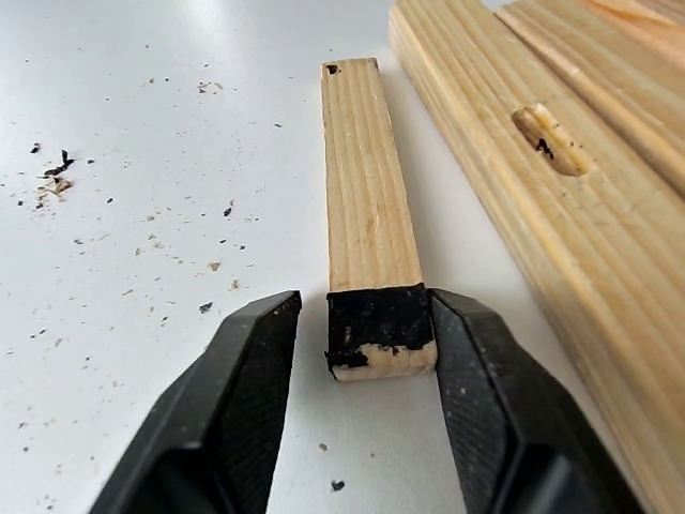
Query: Which of pixel <567, 107> and pixel <126, 389> is the camera farther from?
(A) pixel <567, 107>
(B) pixel <126, 389>
Result: (A) pixel <567, 107>
Query: Camera distance of the crossbar at <368, 203>?
(A) 6 cm
(B) 11 cm
Result: (B) 11 cm
Query: Distance of the crossbar at <368, 203> relative to pixel <501, 303>?
(A) 5 cm
(B) 10 cm
Result: (A) 5 cm
Query: does pixel <529, 24> sit closer to the lens than pixel <116, 192> does
(A) No
(B) Yes
Result: (A) No
Query: Tell me the distance from the camera to pixel <120, 388>.
(A) 9 cm
(B) 15 cm
Result: (A) 9 cm
